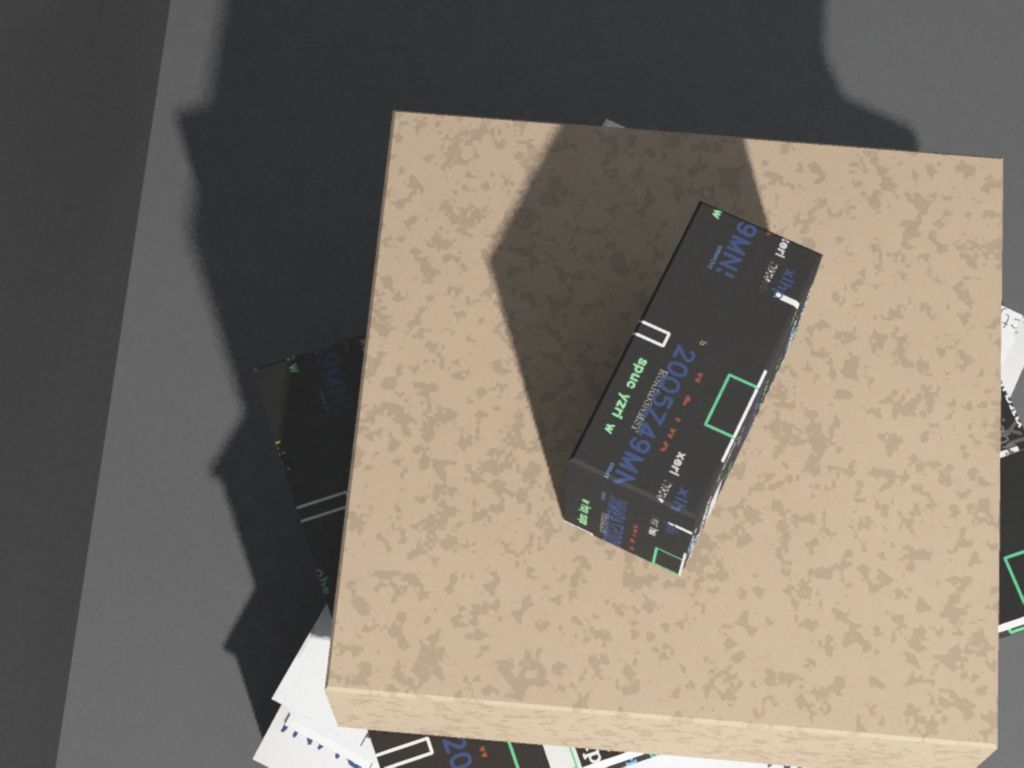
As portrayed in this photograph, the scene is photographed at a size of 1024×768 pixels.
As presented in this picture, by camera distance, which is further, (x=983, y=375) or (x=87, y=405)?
(x=87, y=405)

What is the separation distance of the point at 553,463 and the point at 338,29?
23.9cm

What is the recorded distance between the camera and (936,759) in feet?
1.629

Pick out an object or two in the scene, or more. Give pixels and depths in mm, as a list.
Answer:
- box (806, 522): 497 mm

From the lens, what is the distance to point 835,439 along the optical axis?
1.652ft

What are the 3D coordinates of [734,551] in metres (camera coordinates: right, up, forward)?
(0.051, -0.038, 0.494)

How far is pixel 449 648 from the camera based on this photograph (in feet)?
1.596

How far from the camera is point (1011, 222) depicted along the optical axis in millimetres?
667

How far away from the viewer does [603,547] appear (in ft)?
1.622

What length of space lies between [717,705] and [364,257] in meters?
0.230

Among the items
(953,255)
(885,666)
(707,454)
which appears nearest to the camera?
(707,454)

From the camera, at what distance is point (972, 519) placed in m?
0.497

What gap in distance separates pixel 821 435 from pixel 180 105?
0.269m

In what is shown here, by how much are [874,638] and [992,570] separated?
0.032 meters

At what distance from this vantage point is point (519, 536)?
0.495m

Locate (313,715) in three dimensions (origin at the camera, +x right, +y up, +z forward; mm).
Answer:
(-50, -83, 546)

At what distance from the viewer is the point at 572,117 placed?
2.229ft

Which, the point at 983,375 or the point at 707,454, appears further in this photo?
the point at 983,375
